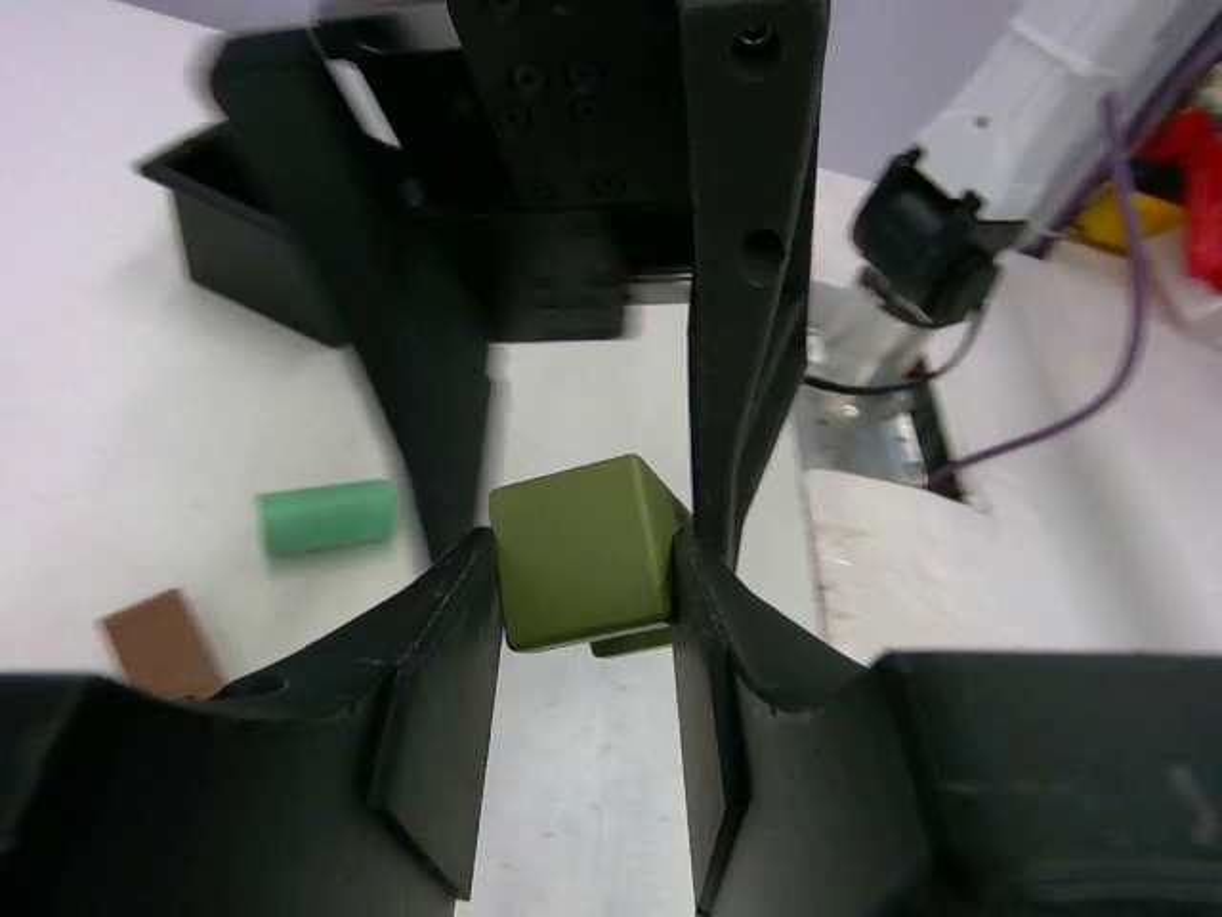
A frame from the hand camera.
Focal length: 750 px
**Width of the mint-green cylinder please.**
2.9 cm

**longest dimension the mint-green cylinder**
5.9 cm end to end.

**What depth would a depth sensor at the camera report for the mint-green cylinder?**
About 35.1 cm from the camera.

